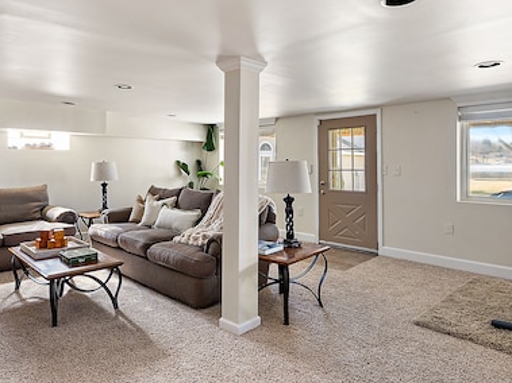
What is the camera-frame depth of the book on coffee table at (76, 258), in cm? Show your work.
Opposite edges: (59, 258), (98, 254)
Actual size parallel to the image plane ≈ 32.8 cm
Size in the image = √((98 - 59)² + (258 - 254)²) = 39 px
Focal length ≈ 380 px
Depth = focal length · actual size / size in the image = 380 · 32.8 / 39 = 319.6 cm
